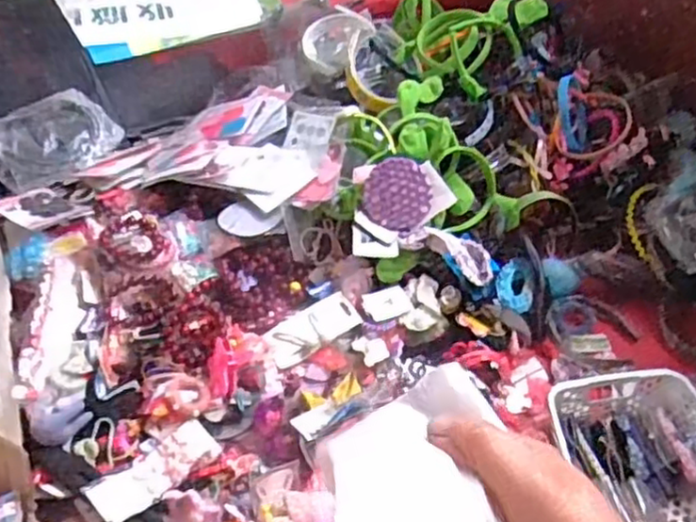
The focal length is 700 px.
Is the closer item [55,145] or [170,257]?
[170,257]

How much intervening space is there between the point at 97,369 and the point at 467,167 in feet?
1.97

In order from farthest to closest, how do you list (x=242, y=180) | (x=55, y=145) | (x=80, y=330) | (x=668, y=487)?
(x=55, y=145) → (x=242, y=180) → (x=80, y=330) → (x=668, y=487)

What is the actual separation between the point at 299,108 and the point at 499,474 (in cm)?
92.4

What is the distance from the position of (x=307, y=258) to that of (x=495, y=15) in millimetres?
499

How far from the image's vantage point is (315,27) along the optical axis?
4.170 ft

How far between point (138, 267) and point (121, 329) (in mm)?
85

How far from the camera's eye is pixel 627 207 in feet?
3.70

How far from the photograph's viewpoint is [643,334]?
1.07m

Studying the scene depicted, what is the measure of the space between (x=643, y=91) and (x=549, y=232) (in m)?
0.41

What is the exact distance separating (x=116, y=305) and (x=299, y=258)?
0.843 feet

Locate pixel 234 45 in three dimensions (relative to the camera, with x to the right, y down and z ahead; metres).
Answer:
(-0.210, -0.398, 1.301)

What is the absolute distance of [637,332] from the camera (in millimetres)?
1072

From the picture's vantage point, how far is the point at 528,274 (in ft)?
3.46

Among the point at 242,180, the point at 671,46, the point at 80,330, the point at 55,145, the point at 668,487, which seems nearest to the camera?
the point at 668,487

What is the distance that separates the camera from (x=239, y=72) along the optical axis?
132.5 centimetres

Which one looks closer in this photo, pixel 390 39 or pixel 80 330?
pixel 80 330

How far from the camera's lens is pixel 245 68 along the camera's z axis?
1.32 m

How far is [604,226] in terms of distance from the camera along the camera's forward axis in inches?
44.66

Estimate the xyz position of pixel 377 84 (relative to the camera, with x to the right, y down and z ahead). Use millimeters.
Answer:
(50, -300, 1183)

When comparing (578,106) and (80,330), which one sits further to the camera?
(578,106)

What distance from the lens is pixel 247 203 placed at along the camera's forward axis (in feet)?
3.41

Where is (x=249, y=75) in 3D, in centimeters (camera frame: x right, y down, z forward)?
(-18.6, -34.9, 132.5)
